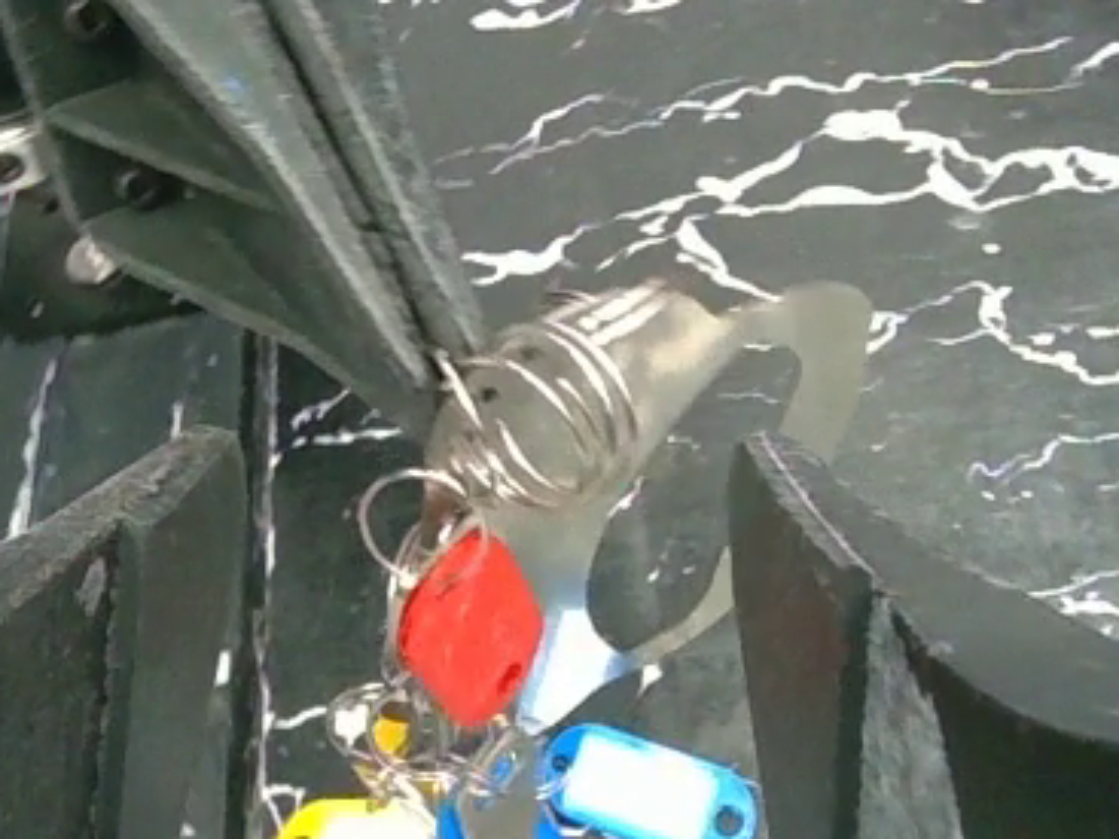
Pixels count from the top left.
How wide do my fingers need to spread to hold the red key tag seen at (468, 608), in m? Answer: 0.02 m
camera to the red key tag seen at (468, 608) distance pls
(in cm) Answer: 17 cm
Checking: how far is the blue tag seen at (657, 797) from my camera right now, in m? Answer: 0.29 m
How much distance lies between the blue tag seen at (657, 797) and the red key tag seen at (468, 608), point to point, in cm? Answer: 14 cm
